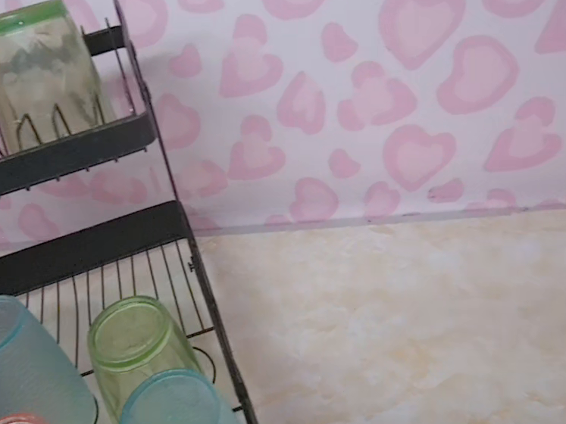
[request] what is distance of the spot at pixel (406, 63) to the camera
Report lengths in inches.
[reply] 21.0
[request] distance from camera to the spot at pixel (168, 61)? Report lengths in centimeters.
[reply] 54.8
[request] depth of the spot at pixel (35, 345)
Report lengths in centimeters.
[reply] 33.5
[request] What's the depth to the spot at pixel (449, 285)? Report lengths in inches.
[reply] 19.8
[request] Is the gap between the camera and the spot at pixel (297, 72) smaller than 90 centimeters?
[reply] yes
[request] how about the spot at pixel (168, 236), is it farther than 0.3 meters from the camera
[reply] yes
